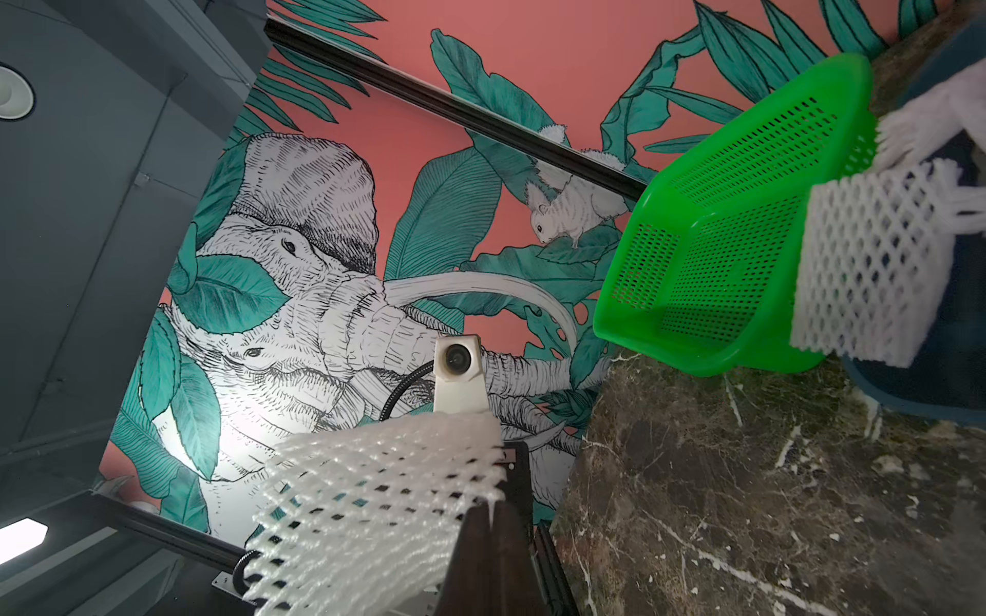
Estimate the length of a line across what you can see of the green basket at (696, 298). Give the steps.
Physical size ~ 26.5 cm
Opposite edges: (698, 375), (768, 96)
Size in pixels = sqrt((768 - 698)**2 + (375 - 96)**2) = 288 px
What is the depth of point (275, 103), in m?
0.730
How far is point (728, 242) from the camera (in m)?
0.465
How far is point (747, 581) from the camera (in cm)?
29.4
